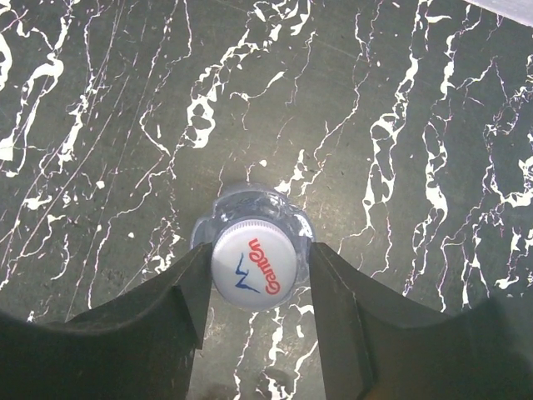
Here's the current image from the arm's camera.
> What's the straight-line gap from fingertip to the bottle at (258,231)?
2.1 cm
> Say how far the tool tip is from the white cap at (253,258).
1.7 cm
